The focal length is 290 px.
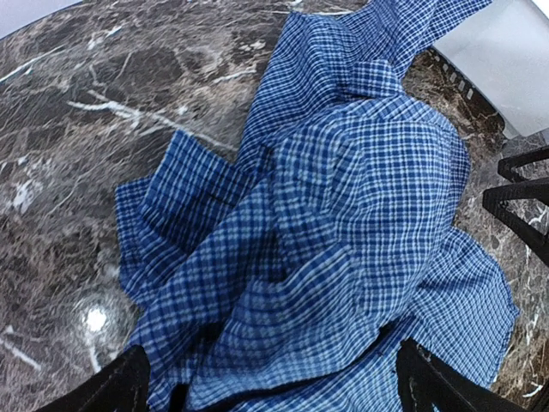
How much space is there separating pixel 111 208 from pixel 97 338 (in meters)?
0.10

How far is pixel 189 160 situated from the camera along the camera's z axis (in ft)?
0.60

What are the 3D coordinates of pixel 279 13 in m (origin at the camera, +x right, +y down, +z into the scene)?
(0.014, -0.223, 0.289)

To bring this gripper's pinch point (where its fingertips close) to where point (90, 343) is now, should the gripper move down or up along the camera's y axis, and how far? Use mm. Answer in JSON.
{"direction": "down", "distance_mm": 46}

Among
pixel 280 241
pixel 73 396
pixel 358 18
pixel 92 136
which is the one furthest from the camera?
pixel 358 18

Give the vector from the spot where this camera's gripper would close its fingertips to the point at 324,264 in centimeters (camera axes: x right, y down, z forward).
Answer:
(2.7, -2.5, 5.3)

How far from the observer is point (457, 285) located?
219 millimetres

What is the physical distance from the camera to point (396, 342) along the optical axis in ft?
0.56

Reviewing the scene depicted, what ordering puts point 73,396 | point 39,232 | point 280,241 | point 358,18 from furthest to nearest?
point 358,18 > point 39,232 > point 280,241 > point 73,396

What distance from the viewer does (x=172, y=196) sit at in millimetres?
180

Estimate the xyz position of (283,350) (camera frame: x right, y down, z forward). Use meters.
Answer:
(0.009, 0.074, 0.140)

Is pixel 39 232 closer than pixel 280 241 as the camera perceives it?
No

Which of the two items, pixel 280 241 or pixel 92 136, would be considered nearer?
pixel 280 241

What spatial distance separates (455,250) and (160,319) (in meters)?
0.24

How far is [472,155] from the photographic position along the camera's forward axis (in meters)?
0.28

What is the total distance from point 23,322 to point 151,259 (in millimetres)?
132

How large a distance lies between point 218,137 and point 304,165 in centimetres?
10.9

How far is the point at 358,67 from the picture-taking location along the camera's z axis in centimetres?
17.7

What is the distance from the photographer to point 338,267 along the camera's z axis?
147 mm

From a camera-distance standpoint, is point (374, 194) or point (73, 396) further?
point (374, 194)

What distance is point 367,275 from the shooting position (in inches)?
6.00

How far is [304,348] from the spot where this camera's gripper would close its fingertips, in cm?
5.5

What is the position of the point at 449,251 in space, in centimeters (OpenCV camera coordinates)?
(16.2, 4.0, 22.6)

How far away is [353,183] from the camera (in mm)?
152

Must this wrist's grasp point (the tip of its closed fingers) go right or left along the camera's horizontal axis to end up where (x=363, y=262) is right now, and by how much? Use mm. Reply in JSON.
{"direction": "right", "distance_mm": 50}

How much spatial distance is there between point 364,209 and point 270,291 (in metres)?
0.07

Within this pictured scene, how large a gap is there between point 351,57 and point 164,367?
0.27 meters
